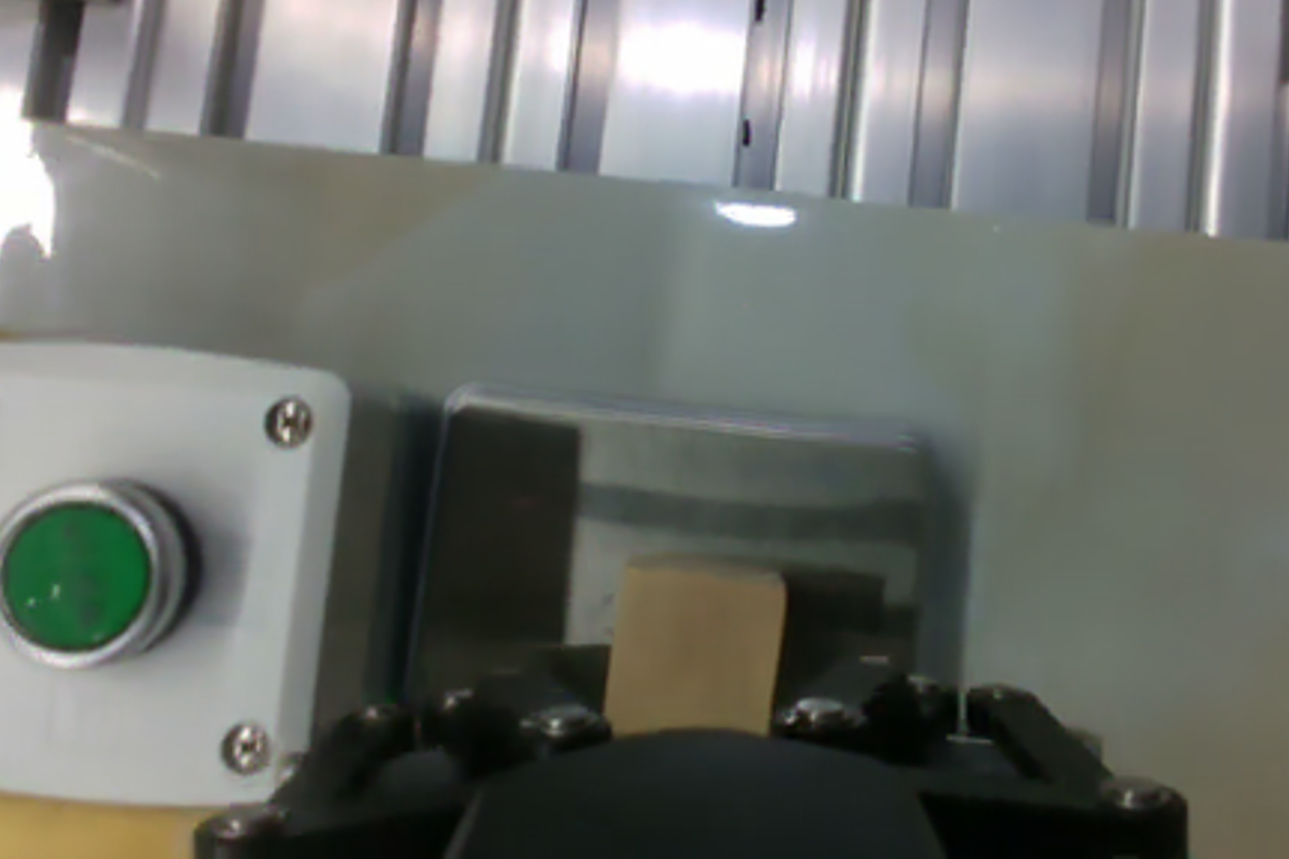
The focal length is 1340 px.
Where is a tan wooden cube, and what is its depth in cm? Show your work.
Location: (699, 639)
Edge pixels: (614, 644), (780, 662)
Apparent size = √((780 - 614)² + (662 - 644)²) = 167 px
Physical size ≈ 3.0 cm
Depth = focal length × physical size / apparent size = 1340 × 3.0 / 167 = 24.1 cm
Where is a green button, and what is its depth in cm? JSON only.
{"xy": [105, 568], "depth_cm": 20.5}
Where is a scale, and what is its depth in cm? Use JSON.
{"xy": [681, 478], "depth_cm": 27.9}
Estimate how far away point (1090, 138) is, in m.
0.303
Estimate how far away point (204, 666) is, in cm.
21.4
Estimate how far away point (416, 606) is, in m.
0.277
